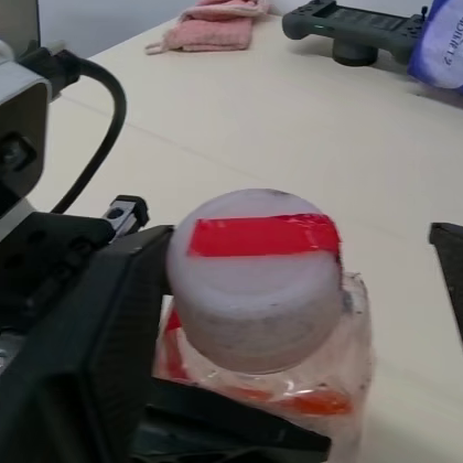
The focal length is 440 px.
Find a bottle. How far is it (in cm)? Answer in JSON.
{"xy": [267, 327], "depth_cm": 8.7}
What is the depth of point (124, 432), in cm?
6.7
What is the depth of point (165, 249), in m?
0.09
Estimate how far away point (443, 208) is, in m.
0.38
